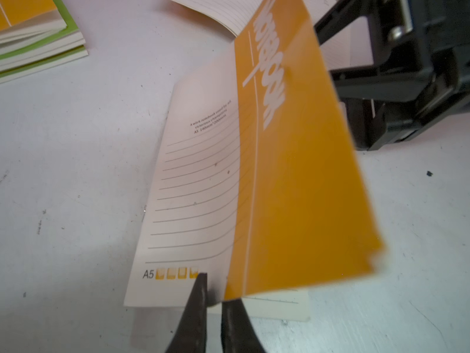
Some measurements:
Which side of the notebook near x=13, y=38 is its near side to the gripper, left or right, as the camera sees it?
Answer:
right
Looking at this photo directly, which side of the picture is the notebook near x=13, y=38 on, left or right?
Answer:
left
